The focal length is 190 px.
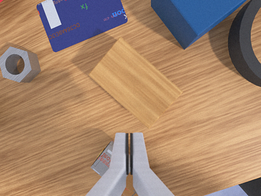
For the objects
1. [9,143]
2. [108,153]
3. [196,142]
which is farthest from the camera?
[9,143]

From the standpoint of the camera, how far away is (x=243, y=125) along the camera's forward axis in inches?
7.42

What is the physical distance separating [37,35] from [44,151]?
127 millimetres

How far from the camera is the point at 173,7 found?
140mm

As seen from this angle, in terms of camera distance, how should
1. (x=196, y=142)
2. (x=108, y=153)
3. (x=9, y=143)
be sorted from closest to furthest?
(x=108, y=153)
(x=196, y=142)
(x=9, y=143)

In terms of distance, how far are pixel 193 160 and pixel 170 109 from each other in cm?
5.7

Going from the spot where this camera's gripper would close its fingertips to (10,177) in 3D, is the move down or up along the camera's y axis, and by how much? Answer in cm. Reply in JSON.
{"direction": "down", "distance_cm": 6.3}

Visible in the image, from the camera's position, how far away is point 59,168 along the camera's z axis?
0.211 m

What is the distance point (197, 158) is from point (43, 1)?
0.230 meters

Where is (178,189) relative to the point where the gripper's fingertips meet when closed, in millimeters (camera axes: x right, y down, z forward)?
(51, 68, 84)

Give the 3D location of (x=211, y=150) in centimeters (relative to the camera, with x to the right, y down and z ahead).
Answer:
(8.2, 5.4, 19.3)

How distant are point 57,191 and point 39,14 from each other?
195 millimetres

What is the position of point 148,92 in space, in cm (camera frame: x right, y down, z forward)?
(1.6, -0.5, 16.2)

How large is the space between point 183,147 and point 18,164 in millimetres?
185

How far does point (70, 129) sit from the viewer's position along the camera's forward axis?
0.207 metres

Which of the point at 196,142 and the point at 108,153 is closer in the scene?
the point at 108,153

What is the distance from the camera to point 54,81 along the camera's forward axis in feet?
0.674

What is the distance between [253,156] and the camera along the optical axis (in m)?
0.189

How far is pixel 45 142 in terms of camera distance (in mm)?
211

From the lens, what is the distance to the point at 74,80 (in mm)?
203

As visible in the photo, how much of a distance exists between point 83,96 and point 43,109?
4.8cm

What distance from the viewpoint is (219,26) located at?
0.185 m

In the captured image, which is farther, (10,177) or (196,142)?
(10,177)

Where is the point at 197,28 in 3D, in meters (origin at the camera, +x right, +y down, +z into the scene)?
(0.048, -0.049, 0.135)

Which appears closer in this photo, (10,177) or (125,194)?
(125,194)

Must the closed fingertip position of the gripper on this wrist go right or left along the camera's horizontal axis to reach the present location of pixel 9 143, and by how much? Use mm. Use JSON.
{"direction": "left", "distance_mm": 137}

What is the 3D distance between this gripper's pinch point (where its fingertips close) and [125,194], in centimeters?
8.6
